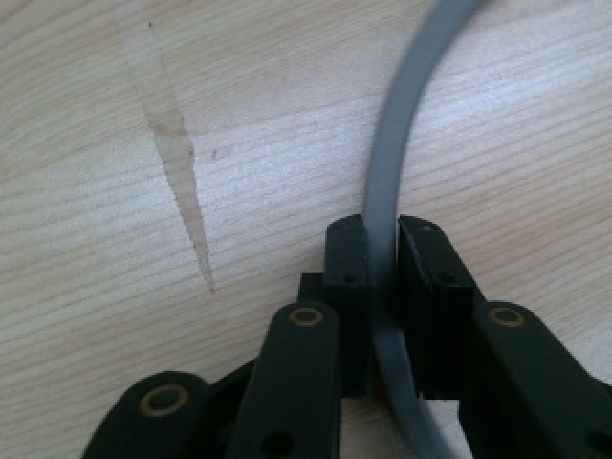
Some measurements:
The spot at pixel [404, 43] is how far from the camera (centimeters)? The z-distance from the camera to the spot at pixel [404, 43] is 11.3 cm.
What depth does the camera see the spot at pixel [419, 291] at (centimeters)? Seen from the camera, the spot at pixel [419, 291] lies at a depth of 7.6 cm.
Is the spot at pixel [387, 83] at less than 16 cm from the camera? Yes
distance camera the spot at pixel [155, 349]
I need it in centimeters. From where the picture was taken, the spot at pixel [155, 349] is about 11.4 cm away.
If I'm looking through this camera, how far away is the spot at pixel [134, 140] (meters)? The spot at pixel [134, 140] lies at roughly 0.118 m from the camera.
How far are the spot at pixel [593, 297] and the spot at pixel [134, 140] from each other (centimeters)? The straight-line distance between the spot at pixel [593, 297] and the spot at pixel [134, 140] is 13.3 cm.
